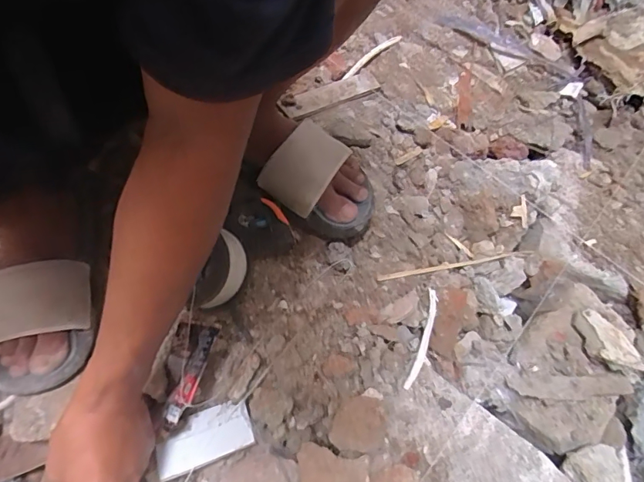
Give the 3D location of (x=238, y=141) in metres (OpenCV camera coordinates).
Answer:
(-0.055, -0.065, 0.304)

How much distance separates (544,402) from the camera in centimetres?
49.9

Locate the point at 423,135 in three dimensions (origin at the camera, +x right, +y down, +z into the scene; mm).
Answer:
(147, -154, 676)

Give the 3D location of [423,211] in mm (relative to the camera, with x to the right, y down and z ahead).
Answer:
(133, -39, 612)

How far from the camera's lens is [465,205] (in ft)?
2.01

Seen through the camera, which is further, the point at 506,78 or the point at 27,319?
the point at 506,78

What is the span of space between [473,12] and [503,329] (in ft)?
1.93

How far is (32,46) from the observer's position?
29.1cm

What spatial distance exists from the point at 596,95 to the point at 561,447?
556mm

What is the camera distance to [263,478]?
0.43 m

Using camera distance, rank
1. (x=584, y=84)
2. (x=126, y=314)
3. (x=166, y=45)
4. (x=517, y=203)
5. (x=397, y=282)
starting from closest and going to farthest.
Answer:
(x=166, y=45) → (x=126, y=314) → (x=397, y=282) → (x=517, y=203) → (x=584, y=84)

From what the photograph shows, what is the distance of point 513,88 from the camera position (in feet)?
2.46

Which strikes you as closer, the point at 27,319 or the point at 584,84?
the point at 27,319

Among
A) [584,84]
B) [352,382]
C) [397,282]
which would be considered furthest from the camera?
[584,84]

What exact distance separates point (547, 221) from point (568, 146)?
0.17m

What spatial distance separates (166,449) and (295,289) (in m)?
0.20

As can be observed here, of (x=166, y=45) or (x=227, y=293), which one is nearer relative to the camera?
(x=166, y=45)

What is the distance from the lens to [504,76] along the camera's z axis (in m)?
0.76

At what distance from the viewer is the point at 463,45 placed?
78.2 centimetres

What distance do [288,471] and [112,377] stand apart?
198 mm

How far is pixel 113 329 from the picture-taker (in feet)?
1.09

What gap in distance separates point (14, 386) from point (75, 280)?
0.11 metres

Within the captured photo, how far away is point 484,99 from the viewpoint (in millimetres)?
741
